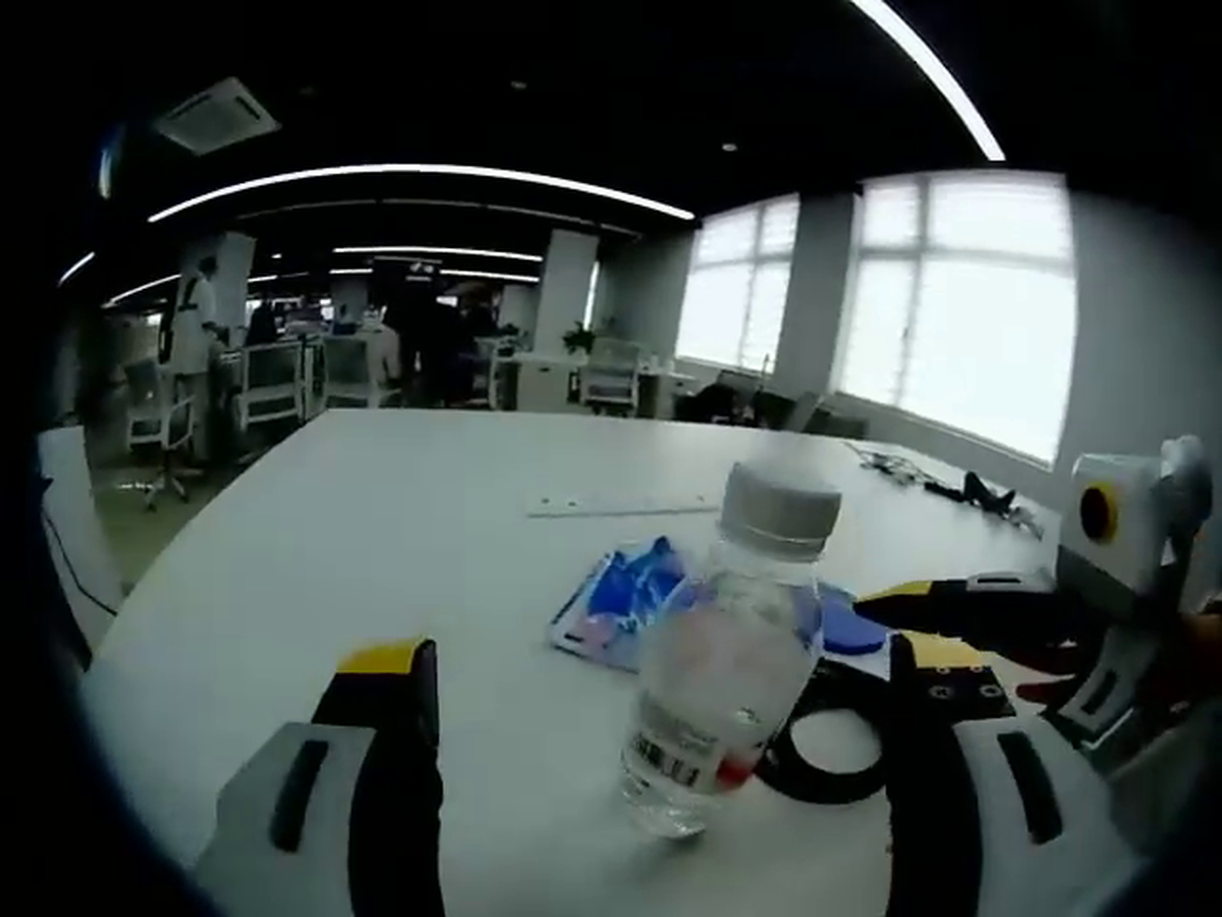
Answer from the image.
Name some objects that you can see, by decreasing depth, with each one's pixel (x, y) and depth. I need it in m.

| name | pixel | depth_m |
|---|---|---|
| green potted plant | [579, 337] | 3.515 |
| white office chair | [610, 381] | 3.327 |
| white office chair | [348, 381] | 1.904 |
| white ruler | [598, 503] | 0.516 |
| blue plastic packet | [631, 587] | 0.333 |
| blue round object | [846, 633] | 0.293 |
| black tape roll | [833, 684] | 0.238 |
| clear plastic bottle | [736, 646] | 0.100 |

